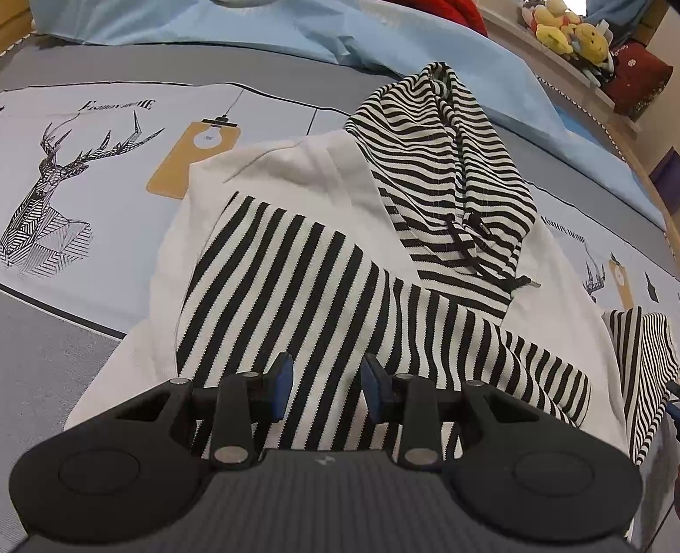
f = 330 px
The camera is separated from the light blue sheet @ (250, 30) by 42 cm.
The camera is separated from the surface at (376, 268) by 22 cm.
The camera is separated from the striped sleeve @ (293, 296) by 21 cm.
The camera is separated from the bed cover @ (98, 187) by 23 cm.
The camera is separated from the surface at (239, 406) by 8 cm.
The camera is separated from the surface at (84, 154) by 25 cm.
